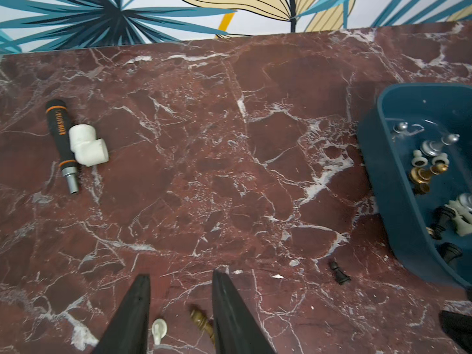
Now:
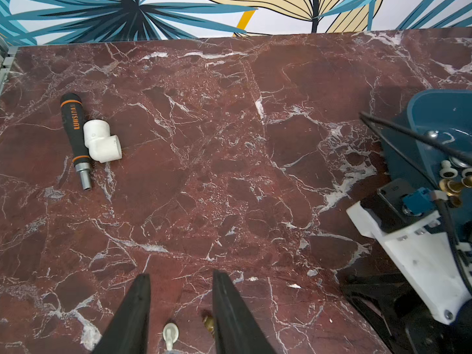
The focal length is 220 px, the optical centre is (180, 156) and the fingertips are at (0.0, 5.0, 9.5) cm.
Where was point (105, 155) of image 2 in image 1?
[91, 159]
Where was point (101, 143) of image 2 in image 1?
[87, 147]
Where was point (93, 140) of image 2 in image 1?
[79, 145]
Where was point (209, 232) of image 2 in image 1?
[195, 229]
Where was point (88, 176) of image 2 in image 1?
[75, 180]
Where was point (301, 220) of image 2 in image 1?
[283, 213]
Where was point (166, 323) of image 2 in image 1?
[155, 319]
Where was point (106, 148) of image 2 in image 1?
[92, 151]
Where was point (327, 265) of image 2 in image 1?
[308, 254]
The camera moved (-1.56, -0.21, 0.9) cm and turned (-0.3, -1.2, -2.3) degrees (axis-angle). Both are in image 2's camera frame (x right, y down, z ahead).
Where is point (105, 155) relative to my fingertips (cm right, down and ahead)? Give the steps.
Same point in image 1: (91, 159)
Lens distortion: small
With the camera's turn undone = (91, 159) rotated by (0.3, 1.2, 2.3) degrees = (96, 154)
Shift in x = 96 - 105 = -9 px, too small to triangulate
Depth by eye: about 31.7 cm
Right of the camera = (x - centre x) * depth / focal length = (105 - 180) * 31.7 / 220 = -10.8 cm
Down from the camera = (y - centre y) * depth / focal length = (155 - 156) * 31.7 / 220 = -0.1 cm
From the fingertips = (right, down, depth) - fingertips = (-10.8, -0.1, 31.7) - (0.0, 5.0, 9.5) = (-10.8, -5.1, 22.2) cm
Would the fingertips close on that exact spot? no
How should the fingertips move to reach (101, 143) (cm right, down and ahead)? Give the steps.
Same point in image 1: (87, 147)
Lens distortion: small
With the camera's turn undone = (87, 147) rotated by (0.3, 1.2, 2.3) degrees = (93, 142)
Shift in x = 93 - 101 = -8 px, too small to triangulate
Depth by eye: about 31.6 cm
Right of the camera = (x - centre x) * depth / focal length = (101 - 180) * 31.6 / 220 = -11.3 cm
Down from the camera = (y - centre y) * depth / focal length = (143 - 156) * 31.6 / 220 = -1.9 cm
From the fingertips = (right, down, depth) - fingertips = (-11.3, -1.9, 31.6) - (0.0, 5.0, 9.5) = (-11.3, -6.9, 22.1) cm
Would the fingertips close on that exact spot? no
